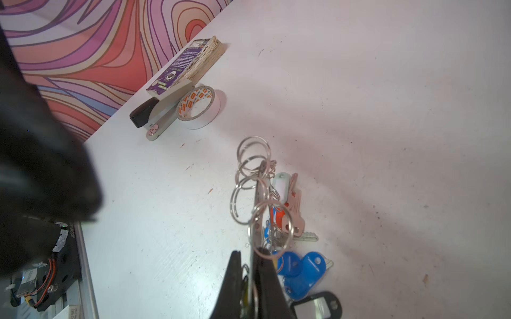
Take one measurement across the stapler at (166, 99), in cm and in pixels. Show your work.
Physical size ≈ 13.7 cm
Edge pixels: (140, 127), (187, 79)
Size in pixels = √((187 - 140)² + (127 - 79)²) = 67 px
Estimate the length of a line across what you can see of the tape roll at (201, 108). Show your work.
Physical size ≈ 8.4 cm
Edge pixels: (182, 122), (215, 92)
Size in pixels = √((215 - 182)² + (122 - 92)²) = 45 px
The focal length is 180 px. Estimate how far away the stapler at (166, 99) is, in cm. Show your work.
Depth = focal length · physical size / size in pixels = 180 · 13.7 / 67 = 36.8 cm
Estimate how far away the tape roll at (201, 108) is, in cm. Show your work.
Depth = focal length · physical size / size in pixels = 180 · 8.4 / 45 = 33.6 cm
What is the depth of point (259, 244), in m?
0.083
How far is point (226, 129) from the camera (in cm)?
32.7
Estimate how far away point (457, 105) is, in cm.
21.0
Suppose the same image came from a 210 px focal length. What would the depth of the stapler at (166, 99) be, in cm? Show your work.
Depth = focal length · physical size / size in pixels = 210 · 13.7 / 67 = 42.9 cm
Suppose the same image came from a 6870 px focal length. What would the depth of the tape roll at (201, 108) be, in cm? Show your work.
Depth = focal length · physical size / size in pixels = 6870 · 8.4 / 45 = 1282.4 cm
